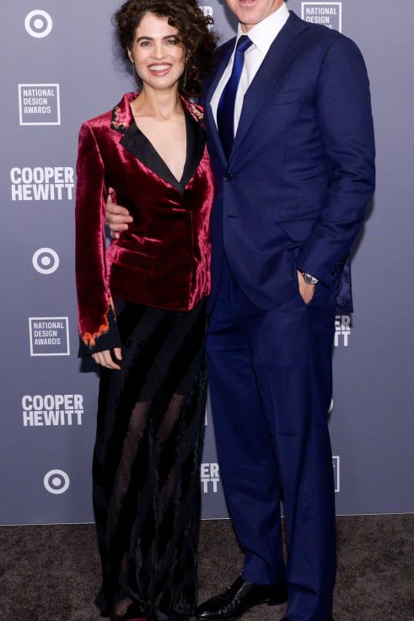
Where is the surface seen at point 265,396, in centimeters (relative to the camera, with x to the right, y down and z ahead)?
(17, 25, 237)

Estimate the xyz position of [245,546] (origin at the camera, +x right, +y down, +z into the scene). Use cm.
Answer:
(13, 76, 260)

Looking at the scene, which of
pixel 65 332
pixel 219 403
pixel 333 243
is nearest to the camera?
pixel 333 243

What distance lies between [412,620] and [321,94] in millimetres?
1608

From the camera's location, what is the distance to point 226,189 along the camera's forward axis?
2264mm

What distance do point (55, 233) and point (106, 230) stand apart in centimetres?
20

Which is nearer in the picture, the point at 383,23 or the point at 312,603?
the point at 312,603

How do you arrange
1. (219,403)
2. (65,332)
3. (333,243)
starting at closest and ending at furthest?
1. (333,243)
2. (219,403)
3. (65,332)

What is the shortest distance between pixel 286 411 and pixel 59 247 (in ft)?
3.97

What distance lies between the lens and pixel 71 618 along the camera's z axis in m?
2.55

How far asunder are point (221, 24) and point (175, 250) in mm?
1084

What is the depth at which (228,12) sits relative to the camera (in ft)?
9.51

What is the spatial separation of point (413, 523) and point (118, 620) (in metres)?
1.28

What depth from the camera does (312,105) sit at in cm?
219

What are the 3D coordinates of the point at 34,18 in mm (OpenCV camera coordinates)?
(-633, -1071, 2889)

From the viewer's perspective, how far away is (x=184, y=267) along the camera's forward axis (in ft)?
7.53

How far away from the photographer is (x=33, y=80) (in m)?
2.93

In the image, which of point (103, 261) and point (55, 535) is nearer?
point (103, 261)

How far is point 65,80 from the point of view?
2.93 metres

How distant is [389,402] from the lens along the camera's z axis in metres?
3.18

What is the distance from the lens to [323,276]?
216 centimetres

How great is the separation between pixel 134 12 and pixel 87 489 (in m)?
1.90

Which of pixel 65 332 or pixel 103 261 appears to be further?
pixel 65 332
